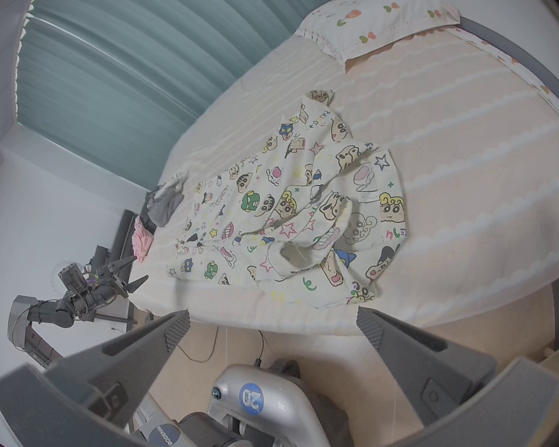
Range to the point at x=283, y=89? Answer: about 20.5 inches
Of the point at x=418, y=263 and the point at x=413, y=123, which lies nearer to the camera? Answer: the point at x=418, y=263
Estimate the true distance between the point at x=413, y=123 and the point at x=363, y=80. Answer: about 7.3 inches
Judging from the image, how far is the point at x=283, y=89 from the point at x=243, y=240? Answer: about 21.1 inches
Guess how far the point at x=363, y=80 is from the lens. Answer: about 12.3 inches
Tell me how far into the scene the point at x=326, y=115 sits, measured from the camera. Answer: about 11.5 inches
